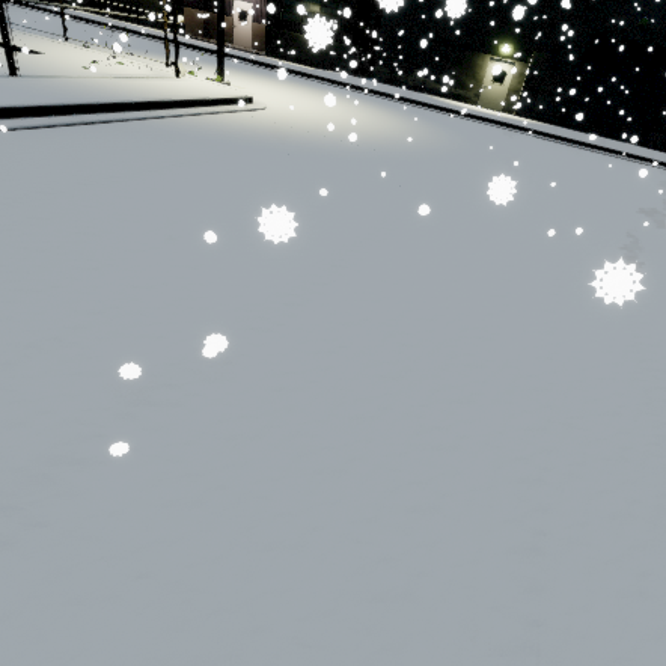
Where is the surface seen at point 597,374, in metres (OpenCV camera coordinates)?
(2.69, 0.43, 4.66)

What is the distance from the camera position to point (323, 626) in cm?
221

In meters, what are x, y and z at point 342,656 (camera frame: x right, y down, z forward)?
(0.05, 1.50, 2.10)

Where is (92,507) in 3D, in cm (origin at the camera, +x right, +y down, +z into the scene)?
(-130, 96, 266)

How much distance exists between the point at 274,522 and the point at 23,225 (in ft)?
15.8

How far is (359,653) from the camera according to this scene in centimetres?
211

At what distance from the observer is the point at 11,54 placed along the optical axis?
37.7ft

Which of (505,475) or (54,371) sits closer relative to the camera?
(505,475)

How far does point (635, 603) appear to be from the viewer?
2.47 meters

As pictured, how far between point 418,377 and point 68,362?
2.74 metres

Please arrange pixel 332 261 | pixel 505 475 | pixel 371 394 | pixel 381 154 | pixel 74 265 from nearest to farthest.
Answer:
pixel 505 475 → pixel 371 394 → pixel 74 265 → pixel 332 261 → pixel 381 154

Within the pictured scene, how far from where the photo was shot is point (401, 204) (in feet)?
29.7

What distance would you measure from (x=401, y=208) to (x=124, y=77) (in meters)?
9.84

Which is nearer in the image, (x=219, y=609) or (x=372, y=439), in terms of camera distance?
(x=219, y=609)

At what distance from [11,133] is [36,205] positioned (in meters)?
3.49

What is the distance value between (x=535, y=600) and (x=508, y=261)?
5686 millimetres

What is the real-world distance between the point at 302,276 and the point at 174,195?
9.57ft

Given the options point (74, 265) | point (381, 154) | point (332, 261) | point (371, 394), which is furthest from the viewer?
point (381, 154)

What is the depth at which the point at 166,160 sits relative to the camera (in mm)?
8954

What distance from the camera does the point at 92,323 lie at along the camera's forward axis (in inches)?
167

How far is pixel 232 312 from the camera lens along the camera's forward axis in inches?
186

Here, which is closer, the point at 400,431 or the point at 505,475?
the point at 505,475

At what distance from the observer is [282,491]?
2.89 m
